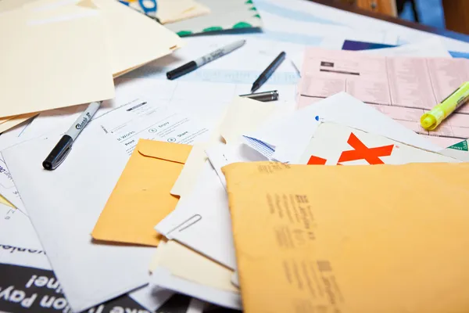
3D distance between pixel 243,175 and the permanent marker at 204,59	28.1 cm
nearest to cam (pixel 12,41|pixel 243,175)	pixel 243,175
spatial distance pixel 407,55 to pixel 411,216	33.8 cm
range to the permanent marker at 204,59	82.8 cm
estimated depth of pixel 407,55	83.3 cm
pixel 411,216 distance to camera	56.0 cm
